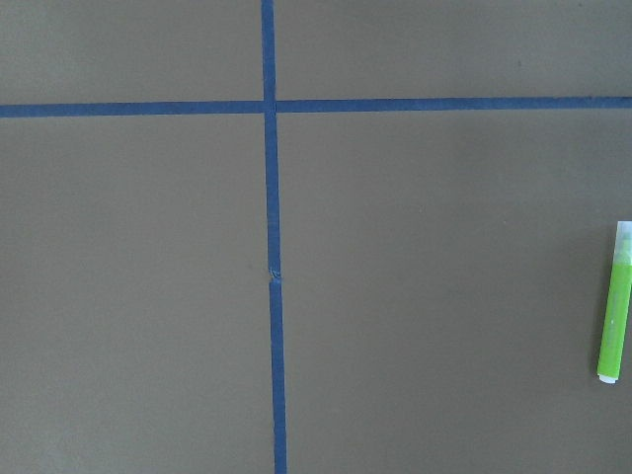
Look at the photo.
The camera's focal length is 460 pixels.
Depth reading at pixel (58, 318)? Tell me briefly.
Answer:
Around 36.2 centimeters.
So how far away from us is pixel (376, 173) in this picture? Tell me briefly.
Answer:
About 37.2 centimeters.
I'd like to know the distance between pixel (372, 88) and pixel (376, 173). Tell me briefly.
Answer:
The distance is about 6.8 centimeters.
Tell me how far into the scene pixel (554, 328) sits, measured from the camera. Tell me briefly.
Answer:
I'd estimate 38.3 centimeters.
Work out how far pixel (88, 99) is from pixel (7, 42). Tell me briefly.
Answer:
Looks like 7.6 centimeters.
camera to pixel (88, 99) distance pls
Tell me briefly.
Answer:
I'd say 35.9 centimeters.
